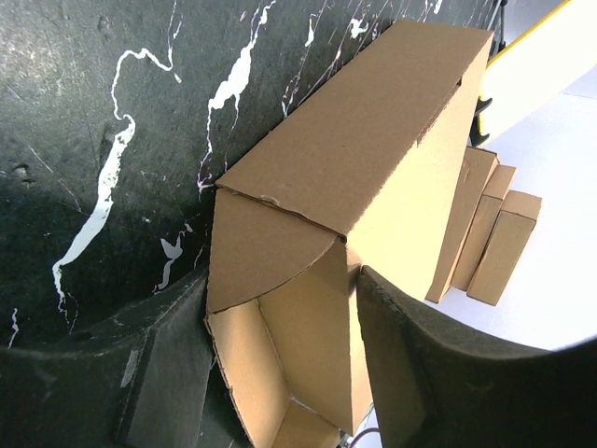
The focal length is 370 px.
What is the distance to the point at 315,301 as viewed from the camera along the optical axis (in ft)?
0.548

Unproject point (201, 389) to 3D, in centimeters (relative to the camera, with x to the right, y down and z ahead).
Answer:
(-2.9, 5.3, 11.8)

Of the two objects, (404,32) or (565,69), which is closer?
(404,32)

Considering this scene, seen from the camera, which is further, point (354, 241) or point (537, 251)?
point (537, 251)

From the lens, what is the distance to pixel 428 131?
163 millimetres

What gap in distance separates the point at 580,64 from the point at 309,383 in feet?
2.065

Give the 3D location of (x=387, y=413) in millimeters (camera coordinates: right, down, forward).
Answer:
(26, 50, 98)

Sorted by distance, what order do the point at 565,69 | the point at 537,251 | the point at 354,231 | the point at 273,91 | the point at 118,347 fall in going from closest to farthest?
the point at 118,347 → the point at 354,231 → the point at 273,91 → the point at 565,69 → the point at 537,251

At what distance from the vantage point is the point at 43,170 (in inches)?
3.73

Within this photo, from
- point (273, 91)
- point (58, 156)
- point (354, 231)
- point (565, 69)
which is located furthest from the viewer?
point (565, 69)

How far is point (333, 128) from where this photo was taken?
160mm

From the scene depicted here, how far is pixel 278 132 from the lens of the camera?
16.2 centimetres

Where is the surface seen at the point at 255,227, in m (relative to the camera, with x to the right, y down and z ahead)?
(-0.013, 0.000, 0.133)

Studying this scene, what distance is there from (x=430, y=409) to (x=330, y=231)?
68mm

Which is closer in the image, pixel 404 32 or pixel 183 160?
pixel 183 160

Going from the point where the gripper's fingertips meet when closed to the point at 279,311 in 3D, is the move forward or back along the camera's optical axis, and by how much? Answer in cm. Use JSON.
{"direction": "forward", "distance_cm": 4.8}

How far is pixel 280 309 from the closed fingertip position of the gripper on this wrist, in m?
0.053

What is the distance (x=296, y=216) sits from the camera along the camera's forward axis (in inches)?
5.17

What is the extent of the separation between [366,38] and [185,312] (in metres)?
0.191

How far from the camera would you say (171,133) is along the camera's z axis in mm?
124

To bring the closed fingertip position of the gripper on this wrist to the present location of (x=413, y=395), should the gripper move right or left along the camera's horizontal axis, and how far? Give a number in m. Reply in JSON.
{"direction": "right", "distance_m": 0.028}

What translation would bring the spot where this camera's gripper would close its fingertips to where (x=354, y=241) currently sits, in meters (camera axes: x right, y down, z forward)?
(0.024, -0.014, -0.018)

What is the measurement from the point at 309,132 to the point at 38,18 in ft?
0.334

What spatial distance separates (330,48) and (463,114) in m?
0.088

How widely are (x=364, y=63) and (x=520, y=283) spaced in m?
0.720

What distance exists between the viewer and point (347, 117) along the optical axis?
16.5 cm

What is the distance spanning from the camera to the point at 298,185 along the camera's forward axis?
140 mm
